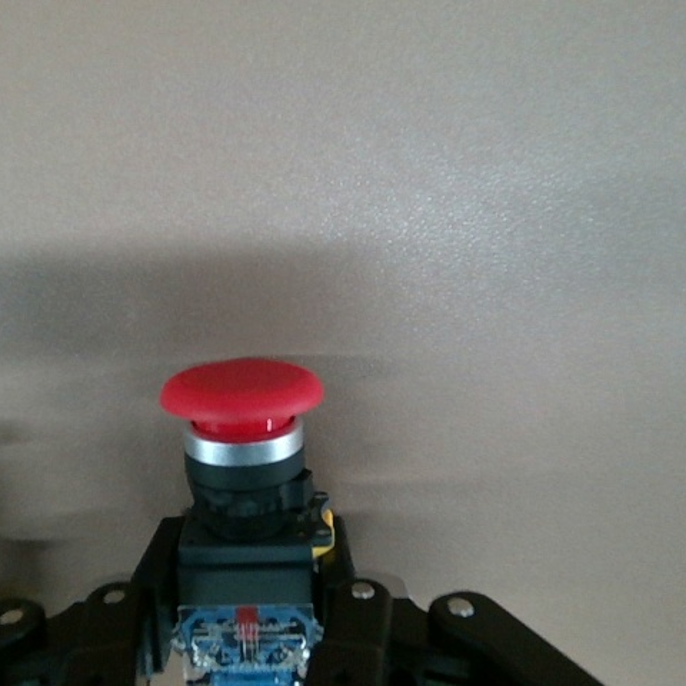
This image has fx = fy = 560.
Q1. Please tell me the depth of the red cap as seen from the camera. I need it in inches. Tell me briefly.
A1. 5.1 inches or so.

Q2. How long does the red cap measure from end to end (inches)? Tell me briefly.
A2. Probably 1.5 inches.

